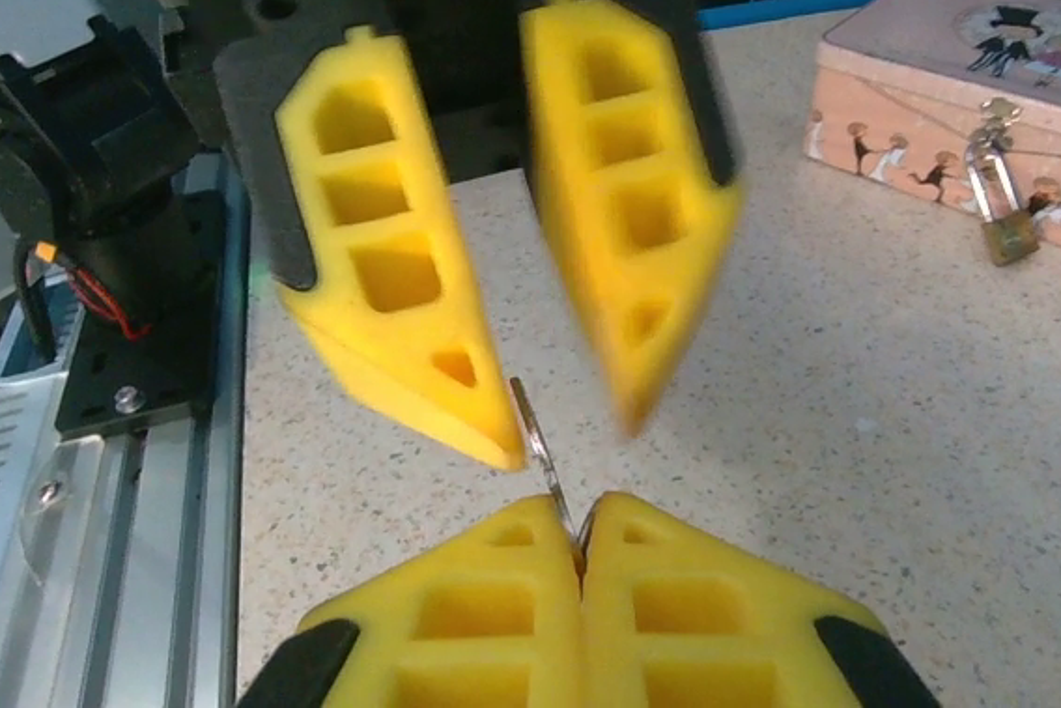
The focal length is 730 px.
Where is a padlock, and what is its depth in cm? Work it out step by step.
Location: (1011, 240)
Edges: (981, 131), (1017, 260)
Apparent span = √((1017 − 981)² + (260 − 131)²) = 134 px
Actual span ≈ 7.9 cm
Depth = focal length × actual span ÷ apparent span = 730 × 7.9 ÷ 134 = 43.0 cm
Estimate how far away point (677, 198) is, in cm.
10.9
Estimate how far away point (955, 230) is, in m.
0.455
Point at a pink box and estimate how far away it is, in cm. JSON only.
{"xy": [912, 64], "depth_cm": 44.6}
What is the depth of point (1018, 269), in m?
0.425
